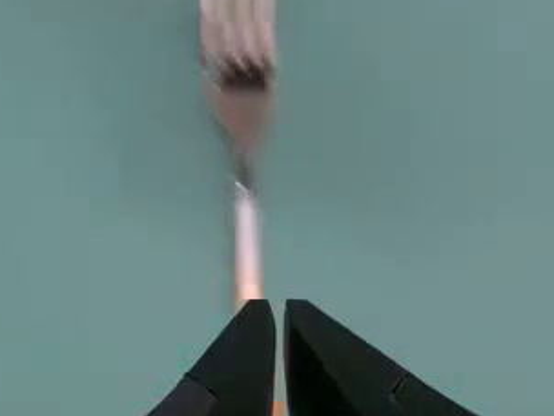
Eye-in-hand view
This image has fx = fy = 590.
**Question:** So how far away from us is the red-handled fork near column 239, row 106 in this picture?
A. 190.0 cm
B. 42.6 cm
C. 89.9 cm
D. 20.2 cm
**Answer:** D. 20.2 cm

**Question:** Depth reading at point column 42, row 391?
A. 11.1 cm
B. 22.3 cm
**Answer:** B. 22.3 cm

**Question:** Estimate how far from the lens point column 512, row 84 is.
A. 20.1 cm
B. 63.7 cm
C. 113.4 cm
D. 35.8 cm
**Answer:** A. 20.1 cm

